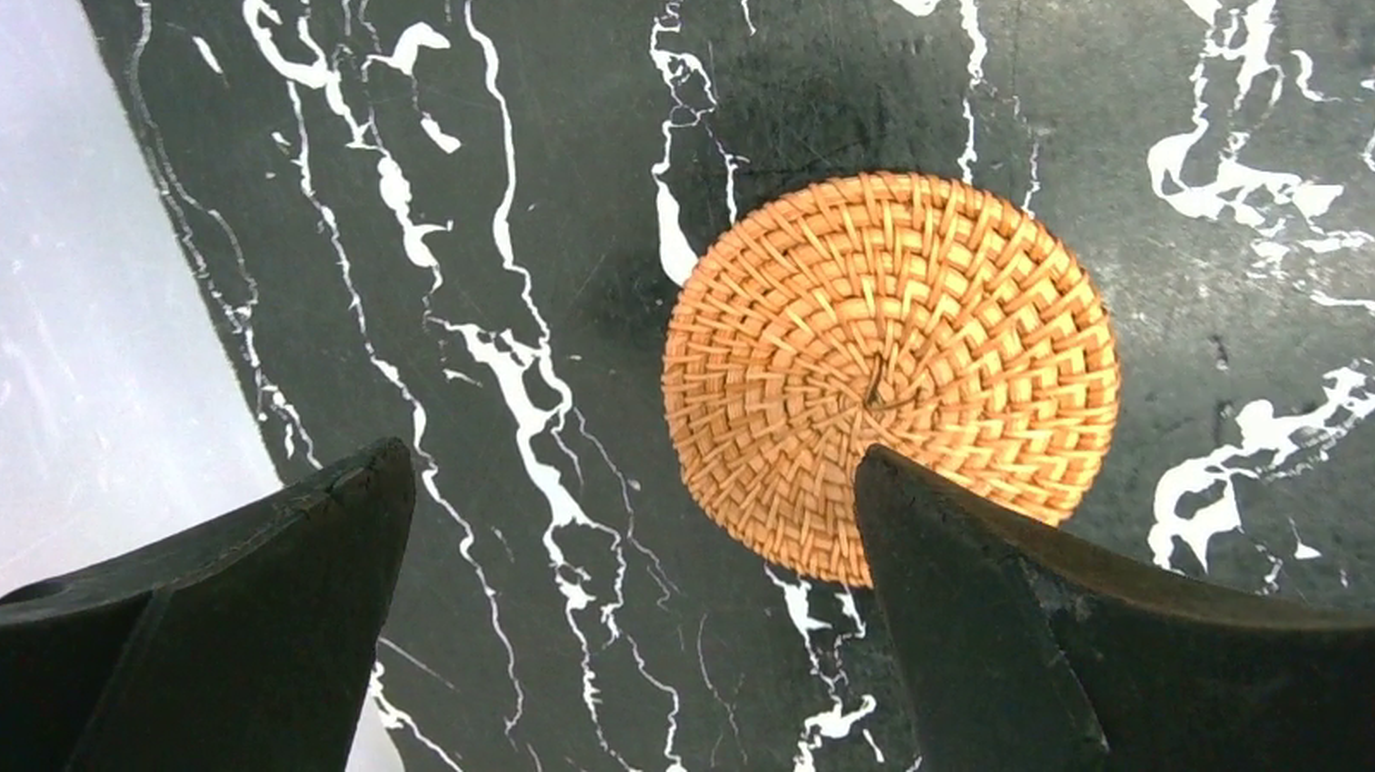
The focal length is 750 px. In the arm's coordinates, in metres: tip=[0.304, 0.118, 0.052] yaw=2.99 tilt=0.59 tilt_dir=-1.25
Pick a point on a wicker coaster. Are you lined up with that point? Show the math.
Wicker coaster: at (891, 316)
Where the gripper would land: (670, 399)
Offset right in the picture ≈ 0.048 m
Offset up in the picture ≈ 0.025 m
Picture right, in the arm's axes = (cos(yaw), sin(yaw)) = (cos(2.99), sin(2.99)) = (-0.989, 0.151)
Picture up, in the arm's axes = (-sin(yaw), cos(yaw)) = (-0.151, -0.989)
Move = offset right × picture right + offset up × picture up = 0.048 × (-0.989, 0.151) + 0.025 × (-0.151, -0.989) = (-0.051, -0.017) m
New position = tip + move = (0.304, 0.118) + (-0.051, -0.017) = (0.253, 0.101) m
Length of the move = √((-0.051)² + (-0.017)²) = 0.054 m
Lined up (within 0.02 m)? 0.054 ≥ 0.02, so no
